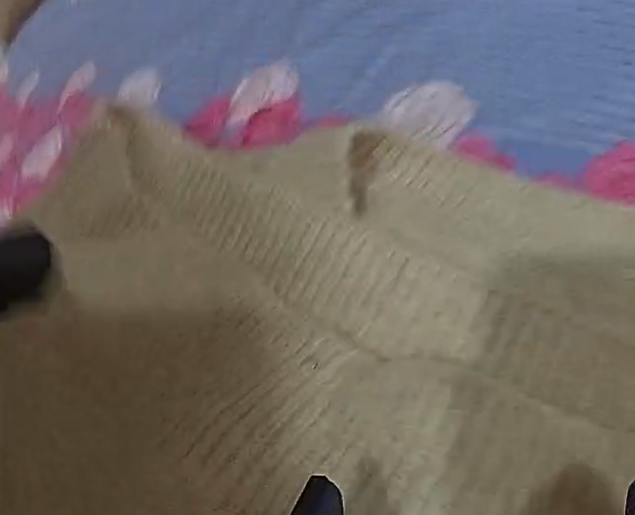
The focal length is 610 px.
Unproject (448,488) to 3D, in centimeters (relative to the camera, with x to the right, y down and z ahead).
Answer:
(3.0, 5.5, 13.4)

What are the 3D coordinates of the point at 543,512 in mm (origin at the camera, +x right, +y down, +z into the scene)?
(50, 59, 123)

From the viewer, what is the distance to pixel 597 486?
0.121 m

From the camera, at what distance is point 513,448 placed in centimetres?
13.4

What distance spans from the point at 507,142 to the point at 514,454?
0.112 metres

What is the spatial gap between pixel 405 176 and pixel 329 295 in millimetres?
48

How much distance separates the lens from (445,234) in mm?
180

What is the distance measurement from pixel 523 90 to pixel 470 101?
0.067ft

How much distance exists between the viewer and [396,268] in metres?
0.176

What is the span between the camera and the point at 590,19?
20.9 centimetres

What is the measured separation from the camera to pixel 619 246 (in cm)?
15.6

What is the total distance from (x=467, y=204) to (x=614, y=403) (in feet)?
0.255

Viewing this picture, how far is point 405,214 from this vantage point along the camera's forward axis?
0.615ft

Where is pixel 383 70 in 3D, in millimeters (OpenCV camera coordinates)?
(25, -79, 248)

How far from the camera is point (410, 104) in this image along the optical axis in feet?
0.756

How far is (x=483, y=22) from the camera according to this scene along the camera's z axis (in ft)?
0.767
